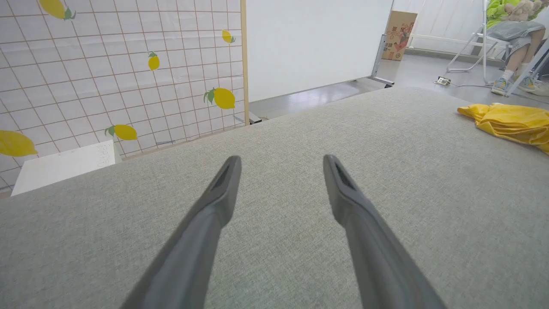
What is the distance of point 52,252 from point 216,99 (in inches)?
26.89

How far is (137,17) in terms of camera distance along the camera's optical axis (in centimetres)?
52.8

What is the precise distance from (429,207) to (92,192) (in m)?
0.318

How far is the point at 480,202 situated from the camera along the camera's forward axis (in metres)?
0.194

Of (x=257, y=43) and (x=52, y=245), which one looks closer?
(x=52, y=245)

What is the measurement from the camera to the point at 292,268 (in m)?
0.139

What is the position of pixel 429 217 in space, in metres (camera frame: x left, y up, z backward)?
(-0.136, -0.062, -0.177)

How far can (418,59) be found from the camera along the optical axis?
2443 millimetres

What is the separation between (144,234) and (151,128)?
24.91 inches

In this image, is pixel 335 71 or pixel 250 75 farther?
pixel 335 71

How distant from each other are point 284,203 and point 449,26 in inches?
139.36

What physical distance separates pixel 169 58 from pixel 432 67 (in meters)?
2.633

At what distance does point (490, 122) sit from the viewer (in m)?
0.324

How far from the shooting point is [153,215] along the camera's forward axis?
0.172 m

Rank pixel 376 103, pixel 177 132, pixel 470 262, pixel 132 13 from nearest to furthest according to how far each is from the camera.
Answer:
pixel 470 262 → pixel 376 103 → pixel 132 13 → pixel 177 132

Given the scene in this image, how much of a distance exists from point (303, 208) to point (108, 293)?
5.69 inches

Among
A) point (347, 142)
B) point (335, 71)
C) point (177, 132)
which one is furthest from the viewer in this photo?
point (335, 71)

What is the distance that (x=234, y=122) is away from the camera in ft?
2.844

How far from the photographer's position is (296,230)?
163 millimetres

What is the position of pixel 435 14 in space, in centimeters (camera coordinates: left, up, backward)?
(-201.0, 163.5, -248.5)

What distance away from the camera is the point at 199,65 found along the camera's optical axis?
678 mm

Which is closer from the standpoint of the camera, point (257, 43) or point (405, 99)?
point (405, 99)

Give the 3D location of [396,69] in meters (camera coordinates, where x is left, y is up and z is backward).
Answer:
(-1.236, 0.778, -2.068)
